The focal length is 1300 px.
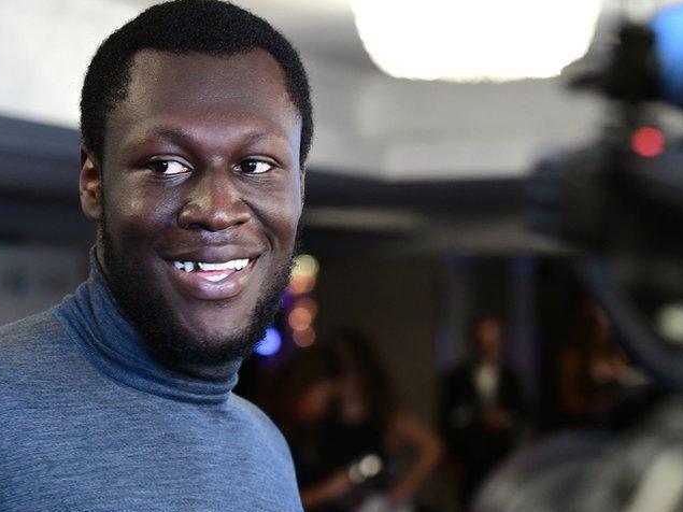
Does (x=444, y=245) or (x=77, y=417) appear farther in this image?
(x=444, y=245)

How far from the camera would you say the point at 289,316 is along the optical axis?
383 inches

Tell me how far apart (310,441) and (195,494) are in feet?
12.8

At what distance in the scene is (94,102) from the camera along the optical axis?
3.78 ft

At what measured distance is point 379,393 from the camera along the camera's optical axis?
5.08 meters

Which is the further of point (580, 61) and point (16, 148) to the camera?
point (16, 148)

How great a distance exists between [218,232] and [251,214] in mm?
44

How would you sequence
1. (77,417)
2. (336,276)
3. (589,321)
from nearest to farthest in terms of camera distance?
(77,417), (589,321), (336,276)

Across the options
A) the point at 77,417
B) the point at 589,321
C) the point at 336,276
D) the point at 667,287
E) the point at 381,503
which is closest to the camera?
the point at 667,287

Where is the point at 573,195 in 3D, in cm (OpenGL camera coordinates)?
(12, 3, -68)

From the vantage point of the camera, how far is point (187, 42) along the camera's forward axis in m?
1.12

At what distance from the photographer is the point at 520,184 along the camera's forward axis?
6376mm

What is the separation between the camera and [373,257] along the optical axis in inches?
367

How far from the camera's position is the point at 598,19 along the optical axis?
4171 mm

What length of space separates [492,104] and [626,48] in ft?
17.0

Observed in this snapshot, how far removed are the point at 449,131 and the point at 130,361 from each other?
4.88m

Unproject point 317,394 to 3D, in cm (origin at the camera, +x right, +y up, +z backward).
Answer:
(-9, -54, -505)

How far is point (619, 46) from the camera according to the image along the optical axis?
71 cm

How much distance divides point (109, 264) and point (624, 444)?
63 cm

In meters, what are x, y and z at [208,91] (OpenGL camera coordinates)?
(-0.11, 0.14, -1.10)

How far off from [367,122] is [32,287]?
7.72ft

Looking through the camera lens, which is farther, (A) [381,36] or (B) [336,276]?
(B) [336,276]

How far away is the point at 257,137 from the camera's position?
112 cm
